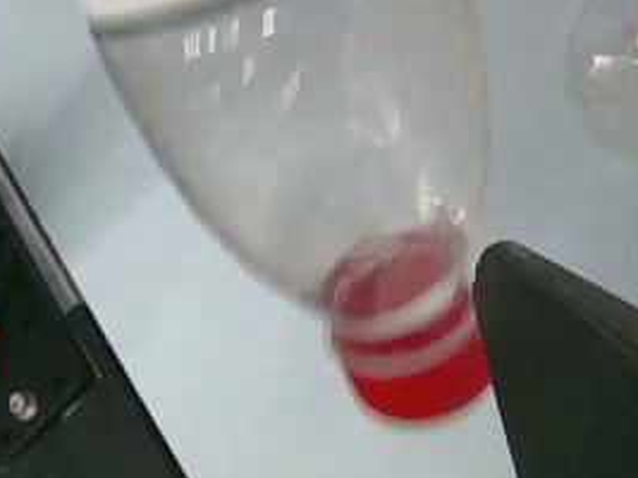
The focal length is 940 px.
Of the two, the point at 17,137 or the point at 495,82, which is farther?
the point at 17,137

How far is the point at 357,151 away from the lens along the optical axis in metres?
0.139

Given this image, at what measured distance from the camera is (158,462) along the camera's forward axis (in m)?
0.414

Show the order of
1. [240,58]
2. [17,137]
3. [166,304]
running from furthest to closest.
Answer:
1. [17,137]
2. [166,304]
3. [240,58]

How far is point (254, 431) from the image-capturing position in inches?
15.70

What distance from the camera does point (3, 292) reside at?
0.477 metres

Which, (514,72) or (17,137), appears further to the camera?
(17,137)

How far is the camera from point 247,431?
1.315 feet

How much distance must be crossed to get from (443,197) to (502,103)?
0.254 meters

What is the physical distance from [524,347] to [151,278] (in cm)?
33.5

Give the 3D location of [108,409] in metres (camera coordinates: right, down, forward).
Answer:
(-0.098, 0.079, 0.435)

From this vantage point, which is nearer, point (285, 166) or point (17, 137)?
point (285, 166)

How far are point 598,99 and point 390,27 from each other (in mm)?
188

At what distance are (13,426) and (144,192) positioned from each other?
131mm

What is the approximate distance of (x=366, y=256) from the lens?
5.89 inches

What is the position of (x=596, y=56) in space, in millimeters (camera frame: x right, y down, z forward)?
(84, -56, 292)

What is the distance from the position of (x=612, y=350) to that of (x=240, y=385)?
31.7 centimetres

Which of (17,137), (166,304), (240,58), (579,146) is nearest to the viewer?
(240,58)

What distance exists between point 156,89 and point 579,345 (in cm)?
6.8

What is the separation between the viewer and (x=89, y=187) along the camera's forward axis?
0.487 meters

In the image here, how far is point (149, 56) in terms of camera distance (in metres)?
0.132

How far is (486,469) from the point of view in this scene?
351mm

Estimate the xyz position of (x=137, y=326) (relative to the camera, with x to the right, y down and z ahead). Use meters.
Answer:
(-0.087, 0.041, 0.444)
